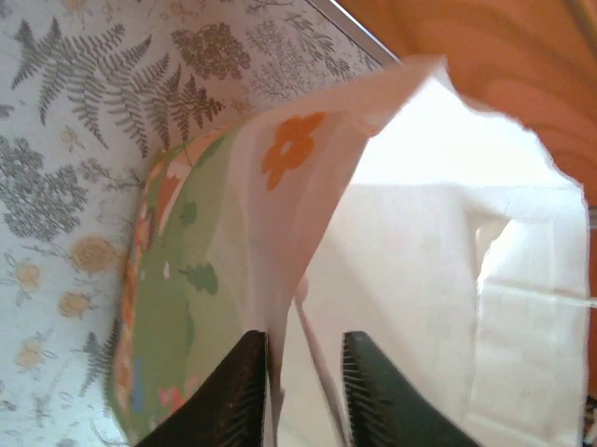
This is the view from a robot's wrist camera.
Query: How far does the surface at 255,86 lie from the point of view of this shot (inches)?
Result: About 14.2 inches.
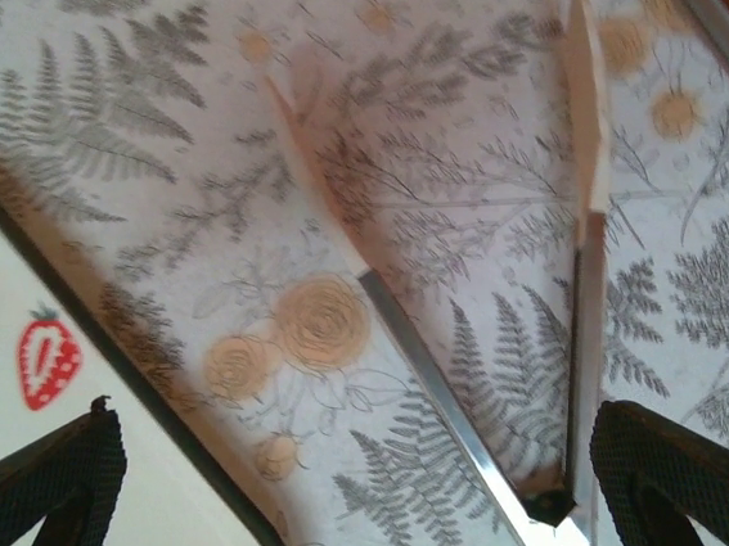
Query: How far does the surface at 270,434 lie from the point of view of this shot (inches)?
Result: About 8.1 inches.
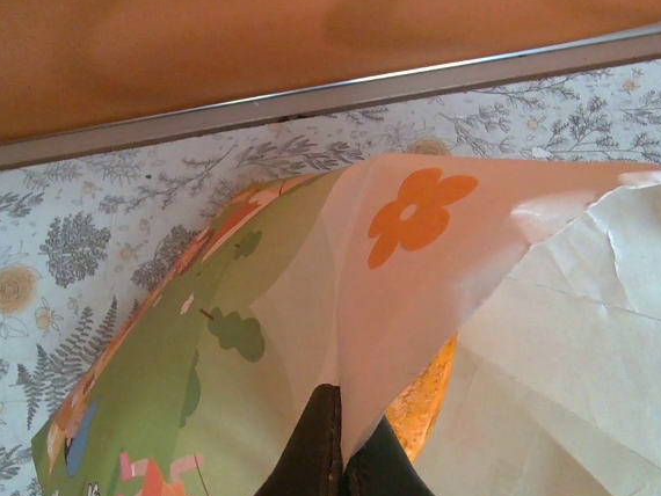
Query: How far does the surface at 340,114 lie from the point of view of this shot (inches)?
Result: About 15.7 inches.
